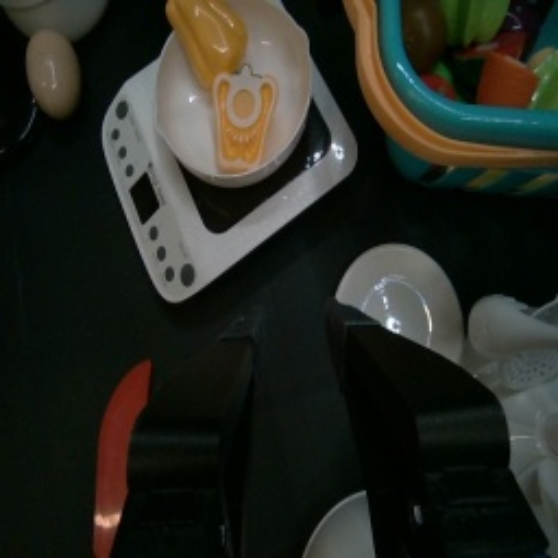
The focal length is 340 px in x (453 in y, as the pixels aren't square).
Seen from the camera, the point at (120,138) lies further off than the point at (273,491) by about 4.9 cm.
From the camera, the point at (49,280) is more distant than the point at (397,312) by 4.3 cm.
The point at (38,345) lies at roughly 28.6 cm from the camera.
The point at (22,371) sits 28.4 cm from the camera.
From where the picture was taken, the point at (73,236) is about 30.1 cm away.
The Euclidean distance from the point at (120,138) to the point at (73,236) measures 7.8 cm.
